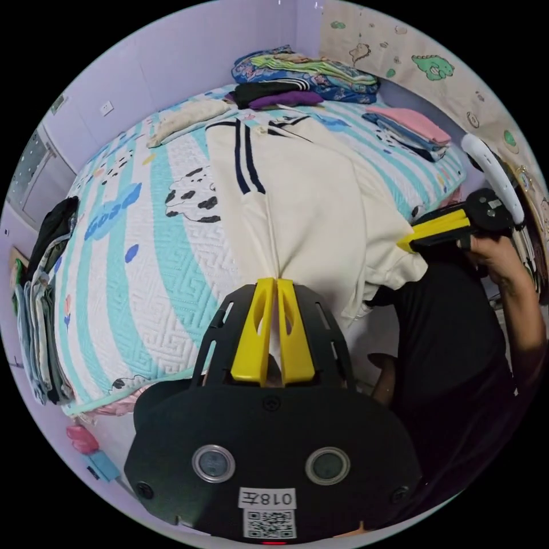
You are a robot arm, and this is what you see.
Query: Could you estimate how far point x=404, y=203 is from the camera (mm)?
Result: Roughly 348 mm.
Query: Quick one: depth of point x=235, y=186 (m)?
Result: That's 0.317 m.
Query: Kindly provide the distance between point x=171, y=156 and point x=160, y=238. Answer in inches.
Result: About 16.7 in apart.
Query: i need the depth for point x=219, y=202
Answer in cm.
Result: Somewhere near 31.6 cm.
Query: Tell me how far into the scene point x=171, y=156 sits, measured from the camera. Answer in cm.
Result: The depth is 42.4 cm.
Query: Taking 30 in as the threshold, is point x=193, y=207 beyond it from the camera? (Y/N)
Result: N
